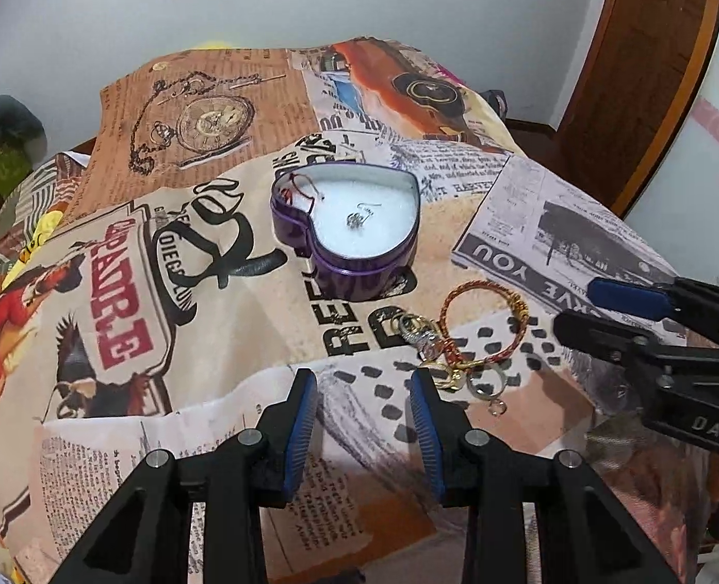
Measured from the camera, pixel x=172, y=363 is 6 inches away.
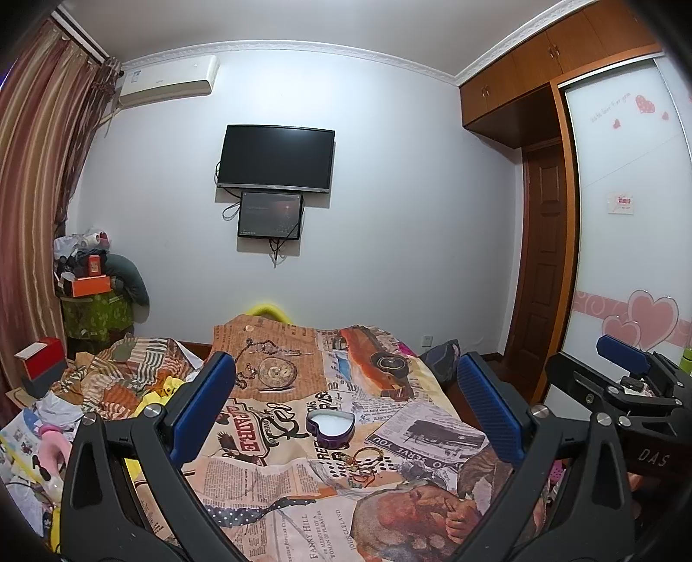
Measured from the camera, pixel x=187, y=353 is 39 inches away.
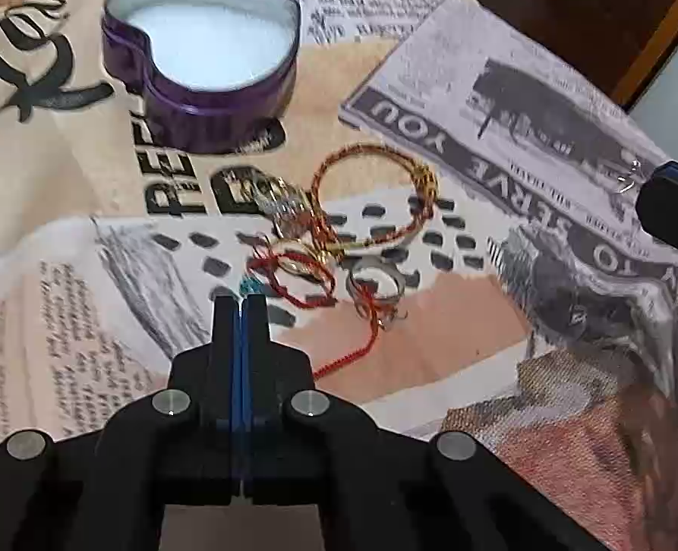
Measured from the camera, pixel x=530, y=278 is 8 inches away.
